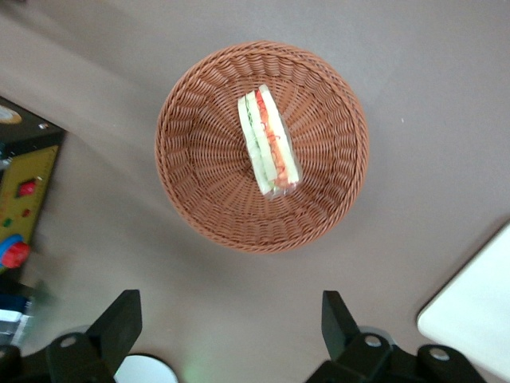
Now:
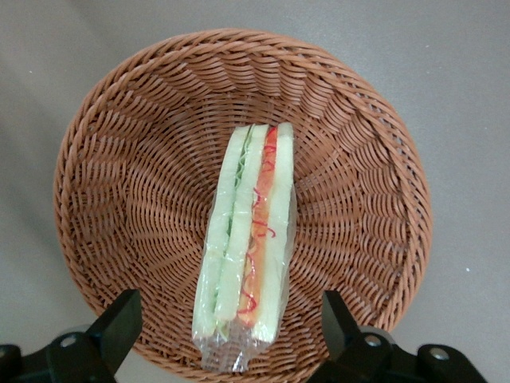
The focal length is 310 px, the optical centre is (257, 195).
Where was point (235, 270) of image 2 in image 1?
[269, 160]
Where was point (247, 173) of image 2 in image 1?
[254, 117]
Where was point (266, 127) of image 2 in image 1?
[253, 92]
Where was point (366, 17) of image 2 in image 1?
[278, 9]
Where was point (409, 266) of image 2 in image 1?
[357, 127]
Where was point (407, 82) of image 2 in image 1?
[316, 32]
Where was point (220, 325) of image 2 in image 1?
[272, 184]
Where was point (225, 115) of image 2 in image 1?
[229, 96]
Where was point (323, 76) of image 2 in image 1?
[268, 52]
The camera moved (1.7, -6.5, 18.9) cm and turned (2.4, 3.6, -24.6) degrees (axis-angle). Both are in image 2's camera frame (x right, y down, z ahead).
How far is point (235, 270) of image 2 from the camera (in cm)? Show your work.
Same point in image 1: (269, 160)
Lens distortion: small
Without the rotation = (269, 160) rotated by (-2.4, -3.6, 24.6) degrees = (261, 177)
Parallax in y = 177 - 270 = -93 px
Pixels from centre = 177 - 195 = -18 px
Depth = (focal length * move down - pixels from centre * move ahead) / parallax = (310 * (-6.5) - (-18) * 18.9) / (-93) = (-2015 - (-340.2)) / (-93) = -1674.8 / (-93) = 18.0 cm
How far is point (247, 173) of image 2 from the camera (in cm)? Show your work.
Same point in image 1: (254, 117)
Lens distortion: small
Without the rotation = (254, 117) rotated by (-2.4, -3.6, 24.6) degrees = (265, 132)
Parallax in y = 132 - 173 = -41 px
Pixels from centre = 132 - 195 = -63 px
Depth = (focal length * move down - pixels from centre * move ahead) / parallax = (310 * (-6.5) - (-63) * 18.9) / (-41) = (-2015 - (-1190.7)) / (-41) = -824.3 / (-41) = 20.1 cm
